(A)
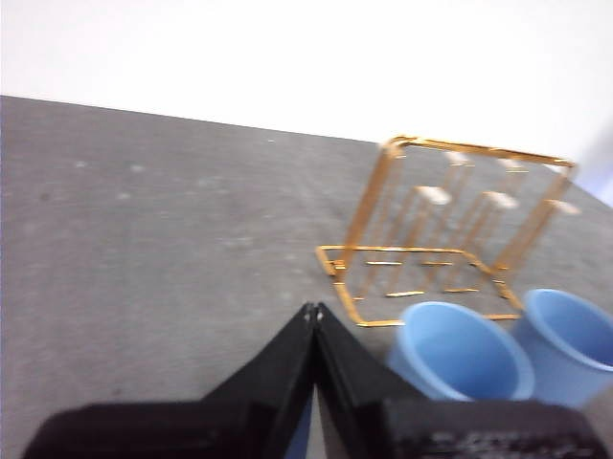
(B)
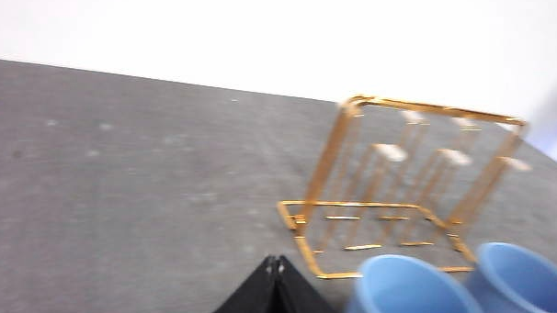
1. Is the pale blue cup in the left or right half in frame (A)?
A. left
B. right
B. right
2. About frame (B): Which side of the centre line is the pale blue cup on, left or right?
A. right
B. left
A. right
